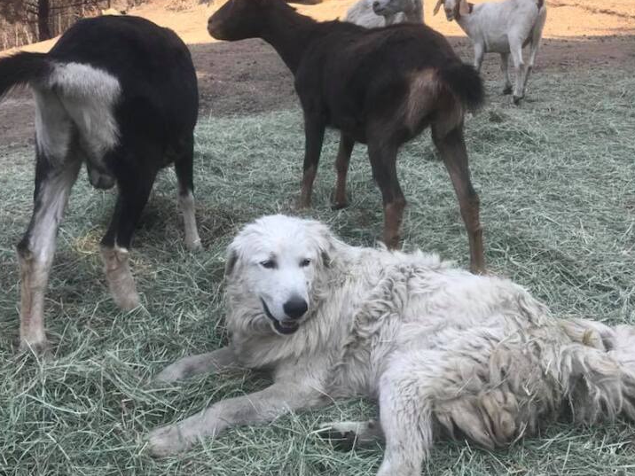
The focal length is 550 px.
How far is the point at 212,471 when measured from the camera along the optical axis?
238cm

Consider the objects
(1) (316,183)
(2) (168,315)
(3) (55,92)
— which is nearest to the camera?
(3) (55,92)

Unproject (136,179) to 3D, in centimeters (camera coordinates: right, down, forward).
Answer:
(-105, -34, 321)

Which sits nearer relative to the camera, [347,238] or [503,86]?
[347,238]

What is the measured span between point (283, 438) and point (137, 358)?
1002mm

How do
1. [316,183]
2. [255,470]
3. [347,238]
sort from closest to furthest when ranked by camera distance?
[255,470]
[347,238]
[316,183]

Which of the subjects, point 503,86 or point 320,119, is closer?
point 320,119

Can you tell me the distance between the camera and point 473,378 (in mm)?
2423

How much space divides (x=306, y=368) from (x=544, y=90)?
8678 mm

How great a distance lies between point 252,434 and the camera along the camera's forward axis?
2575 millimetres

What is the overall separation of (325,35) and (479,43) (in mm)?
6289

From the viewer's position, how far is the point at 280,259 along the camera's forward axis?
2834 mm

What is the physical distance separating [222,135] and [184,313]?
14.7 ft

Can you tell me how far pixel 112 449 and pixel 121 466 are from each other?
10cm

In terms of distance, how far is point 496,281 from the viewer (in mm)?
2916

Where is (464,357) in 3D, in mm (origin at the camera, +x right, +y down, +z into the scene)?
(655, 532, 2473)

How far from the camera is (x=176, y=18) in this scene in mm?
20151

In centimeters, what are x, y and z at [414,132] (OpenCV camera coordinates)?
(71, -77, 399)

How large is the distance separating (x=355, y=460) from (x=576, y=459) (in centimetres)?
96

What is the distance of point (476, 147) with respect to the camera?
6821 millimetres

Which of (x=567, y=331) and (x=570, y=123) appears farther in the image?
(x=570, y=123)

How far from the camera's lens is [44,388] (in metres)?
2.72

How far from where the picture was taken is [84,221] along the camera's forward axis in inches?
185
